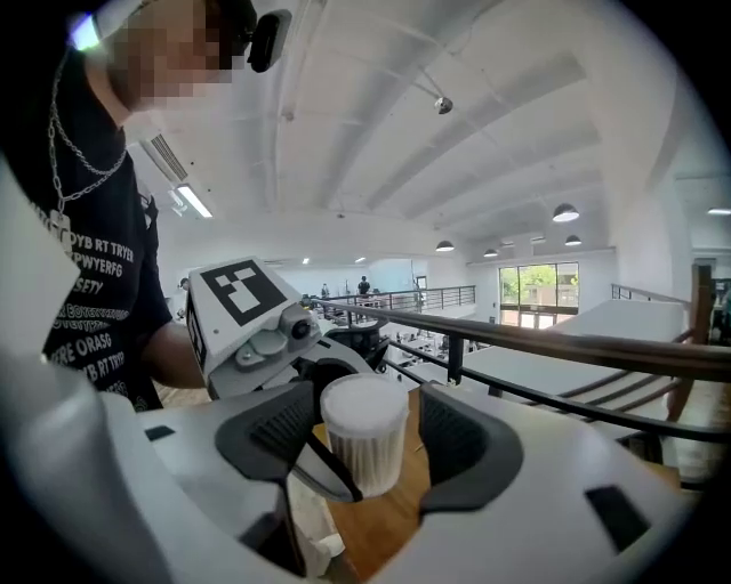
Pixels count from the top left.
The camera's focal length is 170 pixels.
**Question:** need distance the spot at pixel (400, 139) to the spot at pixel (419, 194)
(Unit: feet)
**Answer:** About 6.2ft

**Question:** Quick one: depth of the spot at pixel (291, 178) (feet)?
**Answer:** About 9.7ft

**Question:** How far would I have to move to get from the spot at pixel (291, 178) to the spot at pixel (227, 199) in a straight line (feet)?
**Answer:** About 4.9ft

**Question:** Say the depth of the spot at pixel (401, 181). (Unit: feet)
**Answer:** About 11.2ft

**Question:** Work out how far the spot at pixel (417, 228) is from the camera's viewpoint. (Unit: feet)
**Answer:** About 17.2ft

